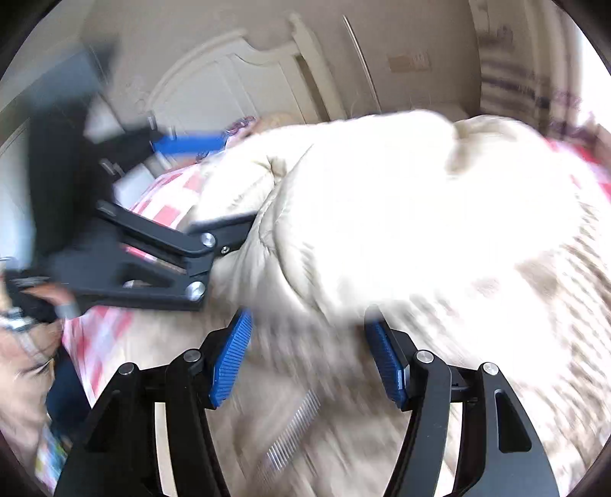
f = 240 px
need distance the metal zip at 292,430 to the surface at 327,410 3 cm.
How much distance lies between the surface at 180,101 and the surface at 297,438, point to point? 167 cm.
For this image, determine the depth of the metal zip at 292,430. 12 cm.
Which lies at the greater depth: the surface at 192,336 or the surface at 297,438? The surface at 192,336.
